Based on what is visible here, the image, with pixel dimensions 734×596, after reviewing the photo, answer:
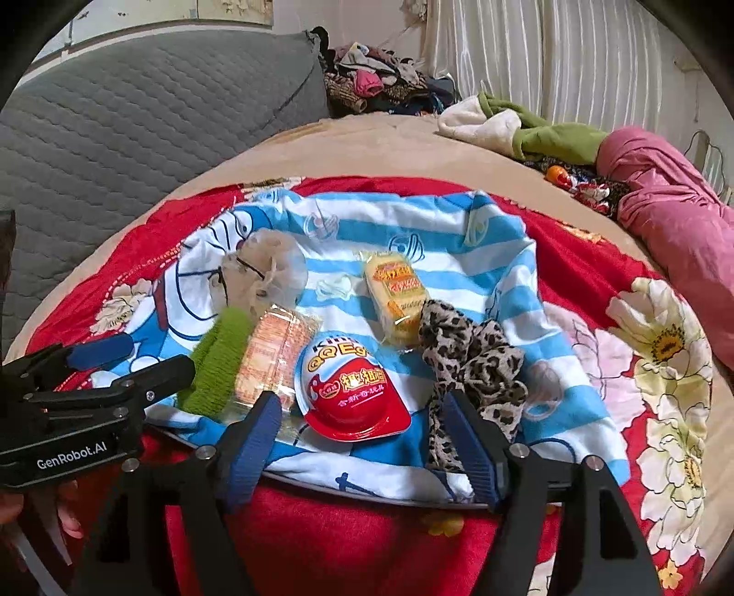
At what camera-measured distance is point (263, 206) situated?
0.892 feet

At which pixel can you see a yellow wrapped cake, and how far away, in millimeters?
(397, 294), 195 millimeters

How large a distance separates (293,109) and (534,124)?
0.985 m

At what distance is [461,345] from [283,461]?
111 millimetres

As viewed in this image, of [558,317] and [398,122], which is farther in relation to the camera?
[398,122]

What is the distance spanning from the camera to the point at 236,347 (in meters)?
0.156

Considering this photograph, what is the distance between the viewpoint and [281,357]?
16.6 centimetres

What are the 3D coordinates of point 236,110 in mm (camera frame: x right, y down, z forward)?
(-446, -732, 700)

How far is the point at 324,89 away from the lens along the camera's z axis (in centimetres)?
114.1

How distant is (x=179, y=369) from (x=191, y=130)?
847mm

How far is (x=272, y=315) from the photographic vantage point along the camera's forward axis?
0.616 ft

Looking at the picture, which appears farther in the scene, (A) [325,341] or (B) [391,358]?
(B) [391,358]

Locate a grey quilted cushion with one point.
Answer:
[138,124]

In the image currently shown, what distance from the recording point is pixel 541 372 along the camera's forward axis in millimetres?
133

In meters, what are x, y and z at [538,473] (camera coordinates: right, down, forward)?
(0.045, 0.040, 0.055)

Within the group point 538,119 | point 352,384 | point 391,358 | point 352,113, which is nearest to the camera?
point 352,384

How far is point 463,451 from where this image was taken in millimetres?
81

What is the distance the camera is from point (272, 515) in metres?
0.122

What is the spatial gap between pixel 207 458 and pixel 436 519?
11.7 cm

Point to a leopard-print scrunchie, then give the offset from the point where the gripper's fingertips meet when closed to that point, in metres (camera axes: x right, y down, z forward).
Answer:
(473, 367), offset (0.057, -0.011, 0.013)

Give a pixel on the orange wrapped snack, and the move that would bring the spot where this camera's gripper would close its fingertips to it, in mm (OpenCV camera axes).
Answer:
(271, 362), offset (-57, -11, 32)
